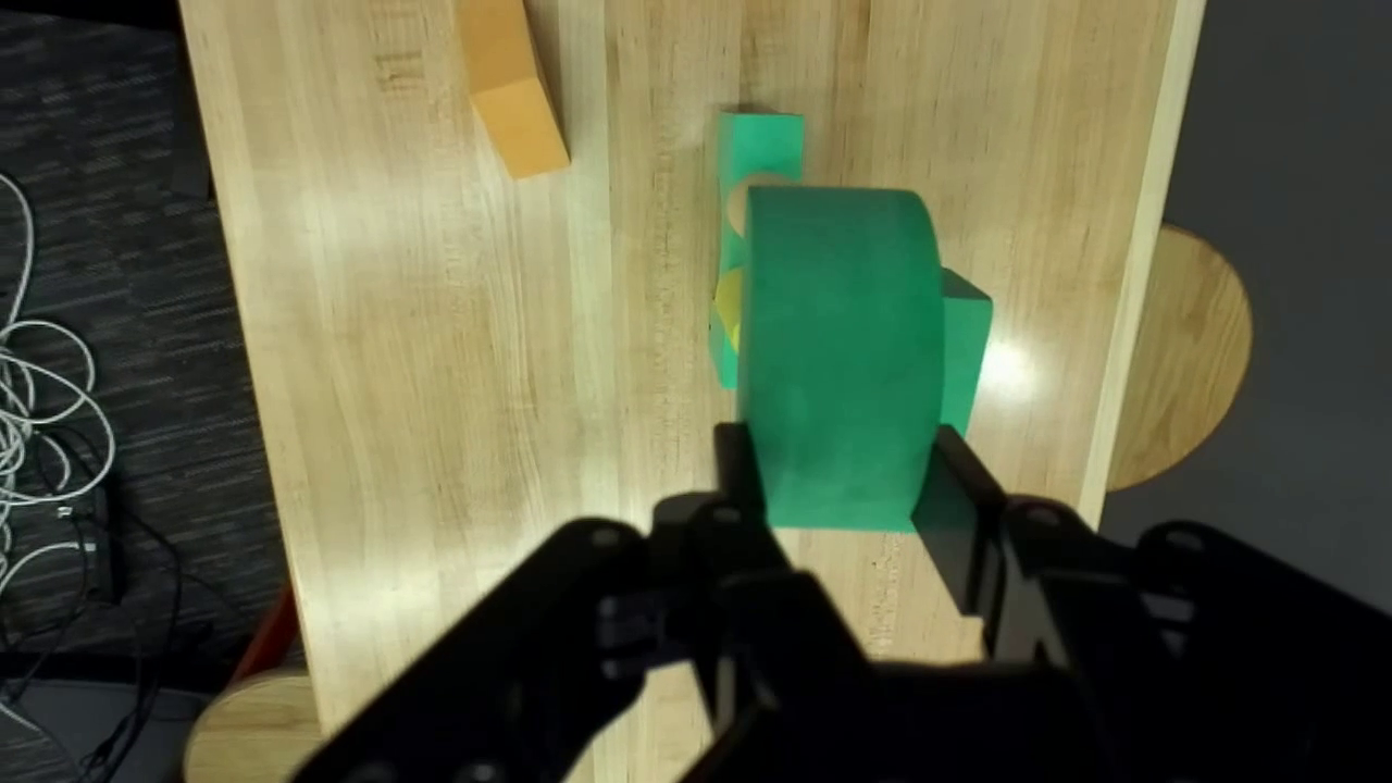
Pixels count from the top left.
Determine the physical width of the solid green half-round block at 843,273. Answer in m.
roughly 0.040 m

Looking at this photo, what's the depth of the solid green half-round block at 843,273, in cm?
roughly 16.1 cm

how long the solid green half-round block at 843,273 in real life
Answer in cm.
roughly 7.4 cm

